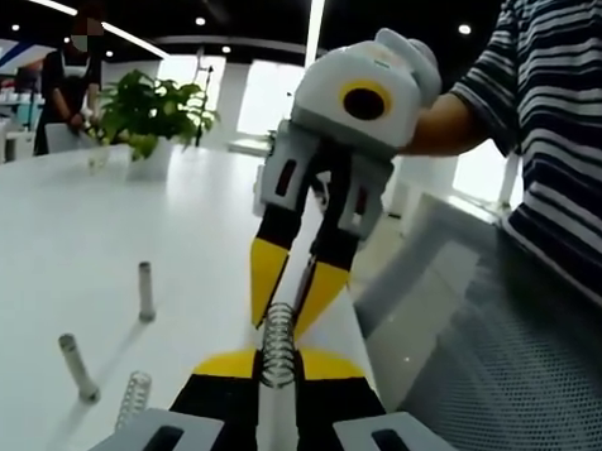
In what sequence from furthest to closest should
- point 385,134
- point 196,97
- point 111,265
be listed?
point 196,97
point 111,265
point 385,134

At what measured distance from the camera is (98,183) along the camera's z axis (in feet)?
1.769

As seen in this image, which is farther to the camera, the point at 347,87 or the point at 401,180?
the point at 401,180

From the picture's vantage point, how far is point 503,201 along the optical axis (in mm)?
3035

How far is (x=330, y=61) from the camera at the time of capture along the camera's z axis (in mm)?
121

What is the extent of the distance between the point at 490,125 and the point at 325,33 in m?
3.945

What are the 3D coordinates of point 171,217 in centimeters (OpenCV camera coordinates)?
(-23.8, -1.4, 45.2)

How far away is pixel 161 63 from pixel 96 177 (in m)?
4.932

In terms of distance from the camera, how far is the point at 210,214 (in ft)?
1.705

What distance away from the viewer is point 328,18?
2.777 m

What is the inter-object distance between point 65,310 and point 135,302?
78mm

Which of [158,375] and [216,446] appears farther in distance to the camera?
[158,375]

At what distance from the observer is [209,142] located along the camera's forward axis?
428.4 centimetres

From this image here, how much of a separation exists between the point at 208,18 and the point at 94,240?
174.90 inches

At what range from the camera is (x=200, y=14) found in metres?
2.948

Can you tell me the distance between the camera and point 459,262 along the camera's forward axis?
0.796 feet

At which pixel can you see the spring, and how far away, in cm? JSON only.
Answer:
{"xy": [277, 342], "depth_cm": 11.8}

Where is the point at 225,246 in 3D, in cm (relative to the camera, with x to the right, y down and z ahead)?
(-11.5, 3.3, 39.7)
